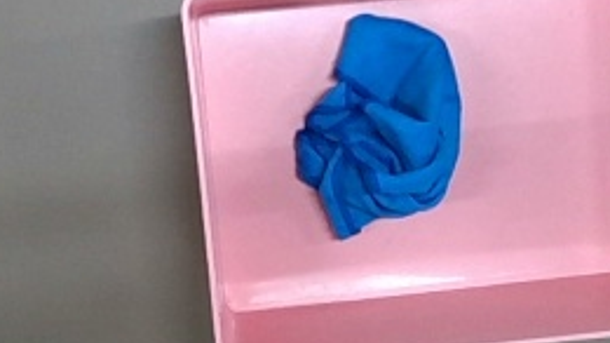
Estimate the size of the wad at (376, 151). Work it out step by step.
Real span ≈ 15.1 cm
Endpoints: (338, 234), (432, 32)
Span in pixels = √((432 - 338)² + (234 - 32)²) = 223 px
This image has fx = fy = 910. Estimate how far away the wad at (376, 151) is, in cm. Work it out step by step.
Distance = focal length · real span / span in pixels = 910 · 15.1 / 223 = 61.6 cm
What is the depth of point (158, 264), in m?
0.65
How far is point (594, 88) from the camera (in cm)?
64.0
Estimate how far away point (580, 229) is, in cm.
65.2
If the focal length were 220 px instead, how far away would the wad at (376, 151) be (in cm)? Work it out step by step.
Distance = focal length · real span / span in pixels = 220 · 15.1 / 223 = 14.9 cm
